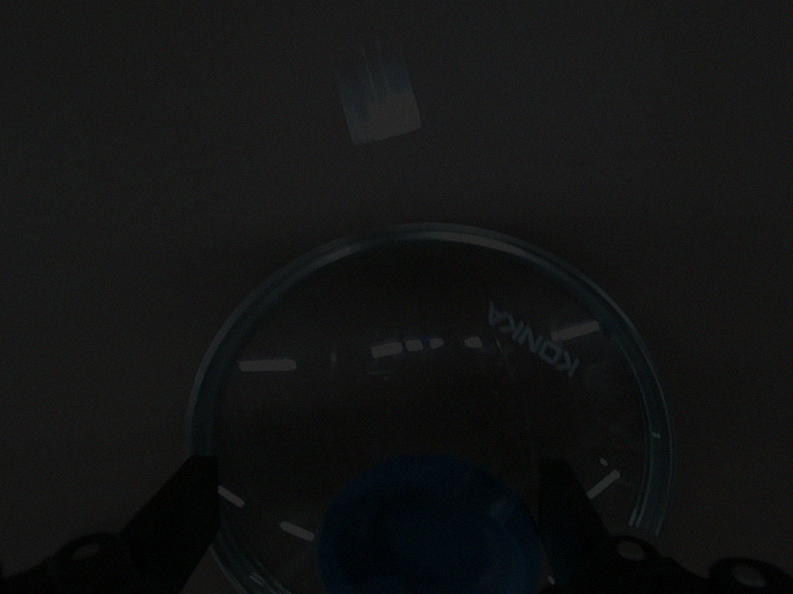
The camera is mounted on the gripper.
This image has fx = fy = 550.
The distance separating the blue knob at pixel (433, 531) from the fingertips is one inch.
